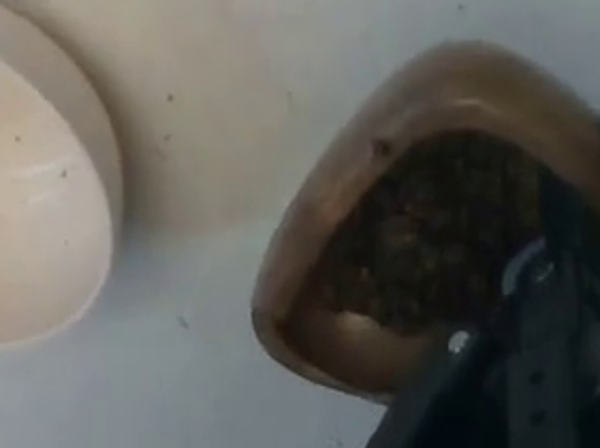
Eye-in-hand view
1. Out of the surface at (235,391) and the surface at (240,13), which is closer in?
The surface at (240,13)
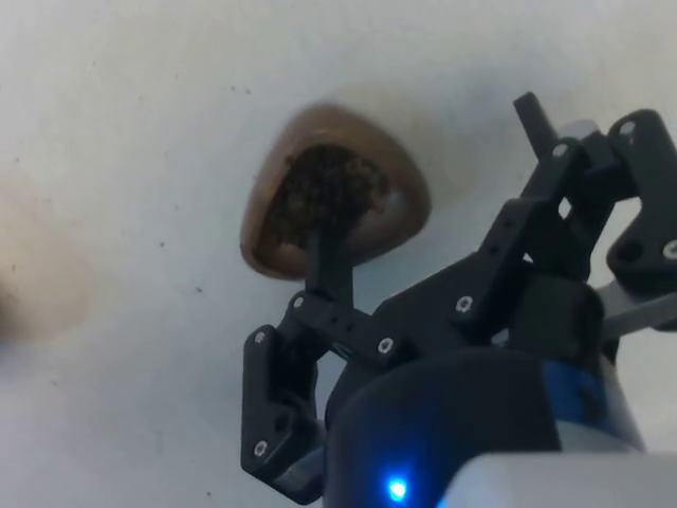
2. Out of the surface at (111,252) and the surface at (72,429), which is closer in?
The surface at (111,252)
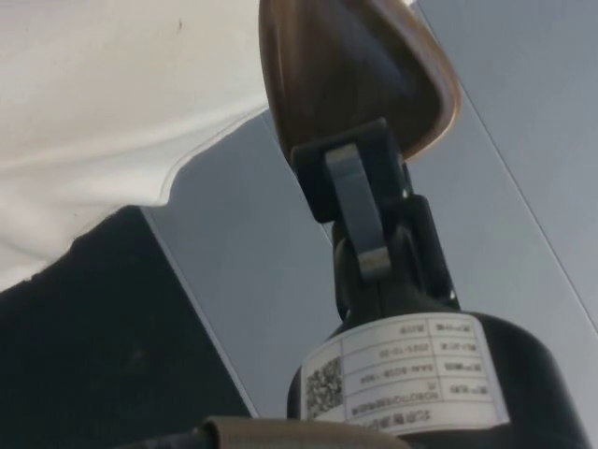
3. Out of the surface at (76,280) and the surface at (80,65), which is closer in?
The surface at (80,65)
